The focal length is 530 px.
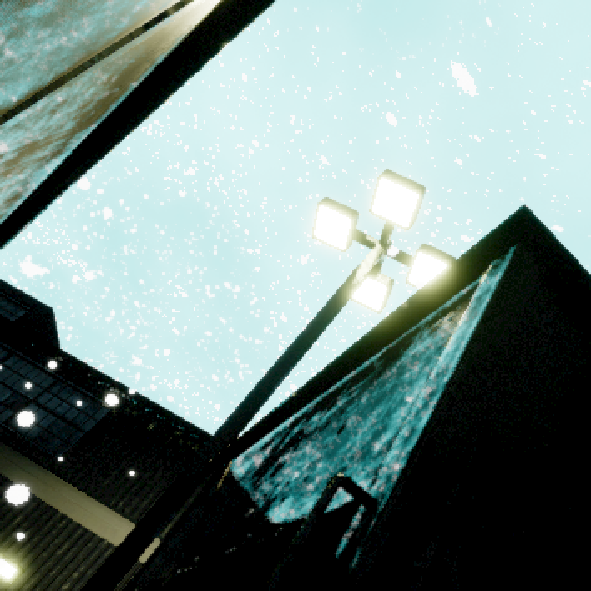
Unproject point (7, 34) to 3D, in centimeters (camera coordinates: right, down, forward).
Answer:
(-56, -50, 122)

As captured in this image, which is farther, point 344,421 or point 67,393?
point 67,393

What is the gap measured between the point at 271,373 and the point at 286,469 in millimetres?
4439

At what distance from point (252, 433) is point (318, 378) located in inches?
34.8

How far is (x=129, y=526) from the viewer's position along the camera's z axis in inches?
371

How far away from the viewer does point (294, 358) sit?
6739 mm

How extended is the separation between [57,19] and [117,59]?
0.55m

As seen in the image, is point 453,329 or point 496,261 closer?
point 453,329

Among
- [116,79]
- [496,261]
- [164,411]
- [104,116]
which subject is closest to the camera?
[496,261]

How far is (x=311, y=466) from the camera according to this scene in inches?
71.2

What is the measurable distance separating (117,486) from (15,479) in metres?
1.76

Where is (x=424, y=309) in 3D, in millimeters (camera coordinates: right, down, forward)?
(531, 70, 2138)

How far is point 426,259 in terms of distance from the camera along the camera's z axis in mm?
8395

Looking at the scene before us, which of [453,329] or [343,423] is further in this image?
[343,423]

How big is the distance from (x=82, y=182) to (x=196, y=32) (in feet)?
11.5

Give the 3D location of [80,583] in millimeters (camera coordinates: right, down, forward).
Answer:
(-3551, 4836, 8640)

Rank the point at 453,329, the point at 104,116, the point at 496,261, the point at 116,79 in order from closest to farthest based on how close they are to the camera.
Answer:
the point at 453,329 < the point at 496,261 < the point at 116,79 < the point at 104,116

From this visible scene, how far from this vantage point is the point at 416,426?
4.02 ft

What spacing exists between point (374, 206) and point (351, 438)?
23.1 ft

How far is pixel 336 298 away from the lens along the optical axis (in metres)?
7.68

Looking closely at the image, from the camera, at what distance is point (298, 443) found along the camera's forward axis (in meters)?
2.31

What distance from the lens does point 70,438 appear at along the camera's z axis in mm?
10802

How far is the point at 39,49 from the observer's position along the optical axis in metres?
1.38
